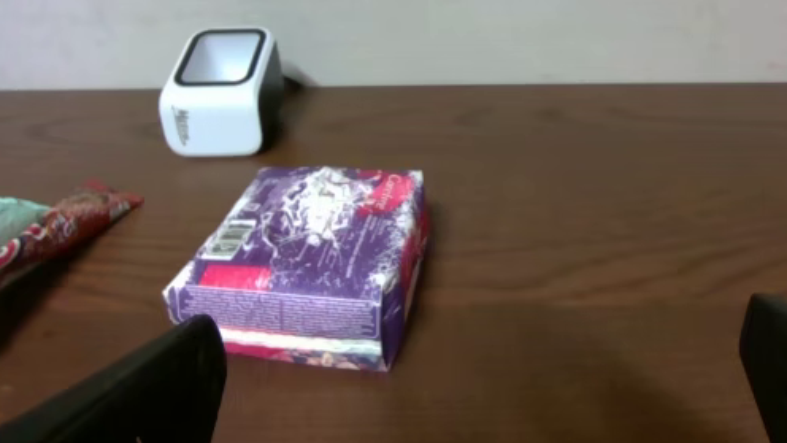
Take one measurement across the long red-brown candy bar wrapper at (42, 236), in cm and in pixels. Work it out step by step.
True span ≈ 2.4 cm
Edges: (34, 224), (56, 256)
Span in the image = √((56 - 34)² + (256 - 224)²) = 39 px
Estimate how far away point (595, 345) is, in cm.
29.0
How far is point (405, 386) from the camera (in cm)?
27.0
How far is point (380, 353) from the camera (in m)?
0.262
